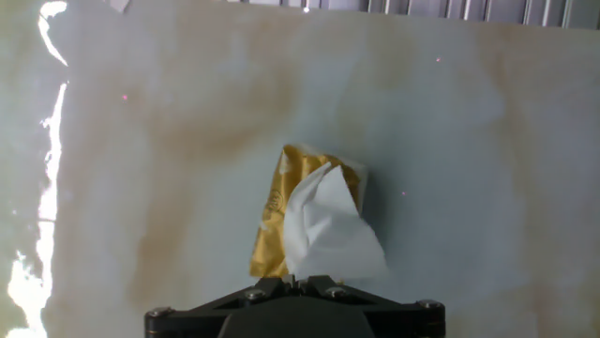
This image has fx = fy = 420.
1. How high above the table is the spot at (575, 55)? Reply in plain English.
Its height is 0.0 cm.
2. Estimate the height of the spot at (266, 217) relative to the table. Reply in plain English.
Its height is 2.2 cm.
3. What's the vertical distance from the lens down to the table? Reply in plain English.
The camera is at 43.6 cm.
